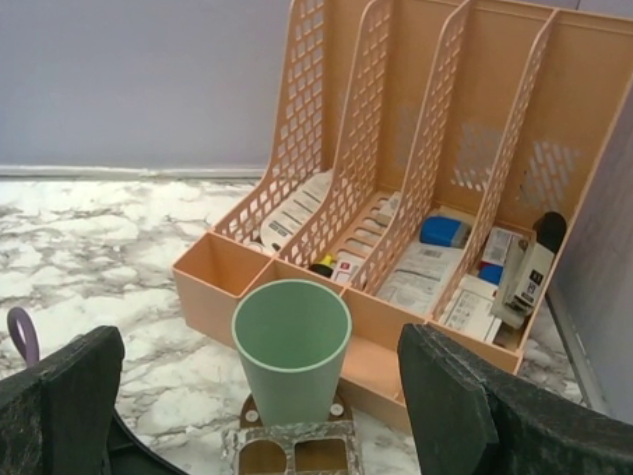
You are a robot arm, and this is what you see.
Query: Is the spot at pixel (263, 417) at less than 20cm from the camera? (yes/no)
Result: No
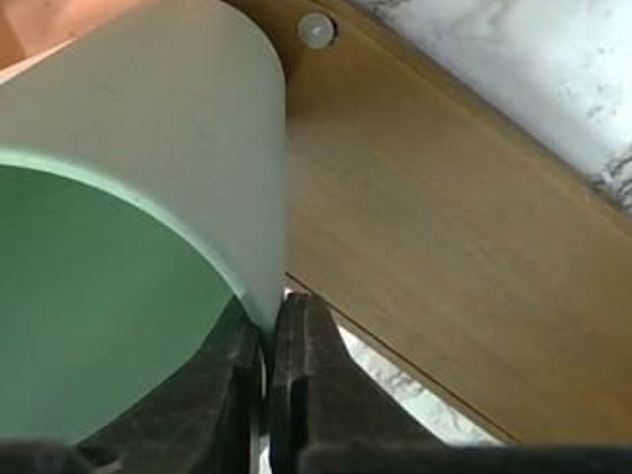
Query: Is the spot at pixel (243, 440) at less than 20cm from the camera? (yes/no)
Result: Yes
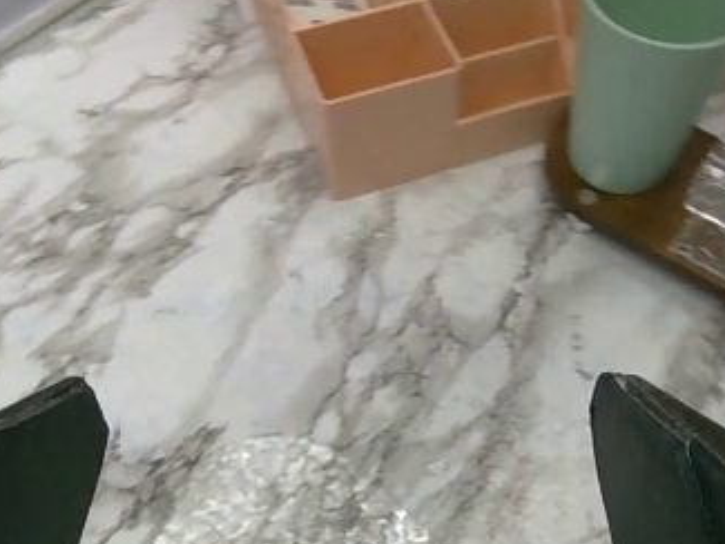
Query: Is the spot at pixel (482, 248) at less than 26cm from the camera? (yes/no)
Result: No
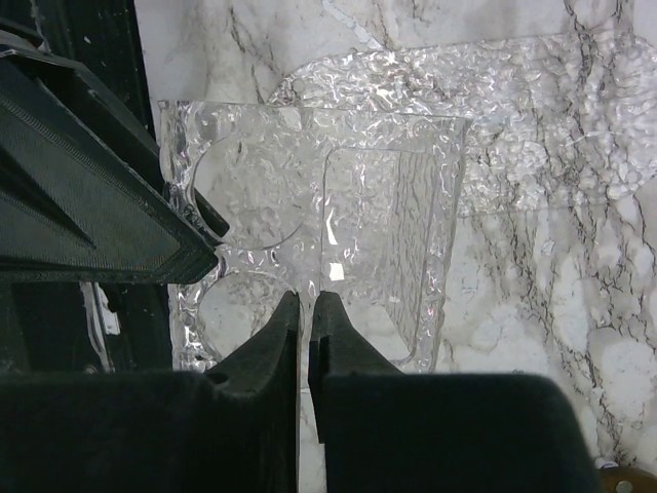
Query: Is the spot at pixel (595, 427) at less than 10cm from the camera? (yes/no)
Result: No
